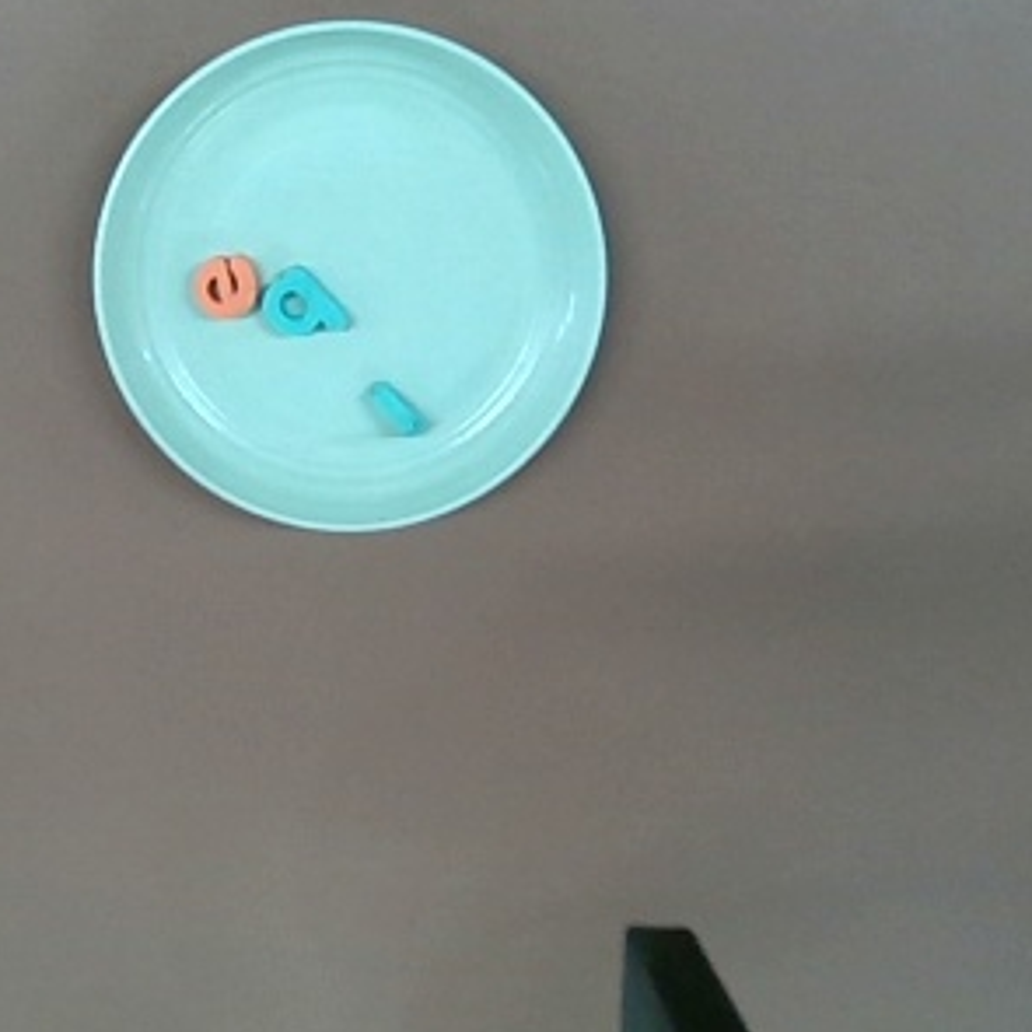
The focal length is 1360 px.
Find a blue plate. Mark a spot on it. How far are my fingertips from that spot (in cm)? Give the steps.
Where the fingertips would meet: pixel (237, 956), depth ≈ 16.4 cm
Blue plate: pixel (362, 152), depth ≈ 53.2 cm
Forward = object depth − fingertip depth = 53.2 − 16.4 = 36.8 cm
Right of the fingertips ≈ 2.5 cm
Down from the fingertips ≈ -18.2 cm
Straight-line distance = √(forward² + right² + down²) = √(36.8² + 2.5² + (-18.2)²) = 41.1 cm
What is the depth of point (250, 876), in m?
0.624
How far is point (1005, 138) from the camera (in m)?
0.530
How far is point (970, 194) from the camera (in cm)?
53.6
